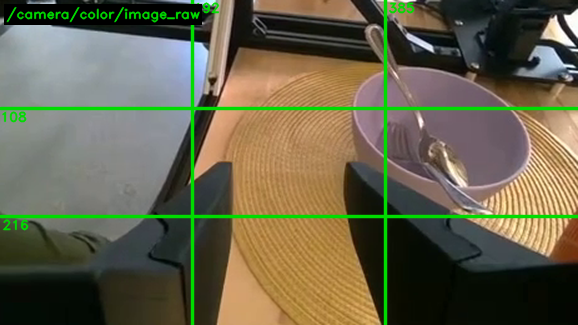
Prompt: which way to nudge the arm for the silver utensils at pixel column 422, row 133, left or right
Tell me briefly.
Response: Looks like right.

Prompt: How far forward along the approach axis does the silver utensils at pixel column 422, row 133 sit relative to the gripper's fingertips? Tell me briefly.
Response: 27.3 centimeters ahead.

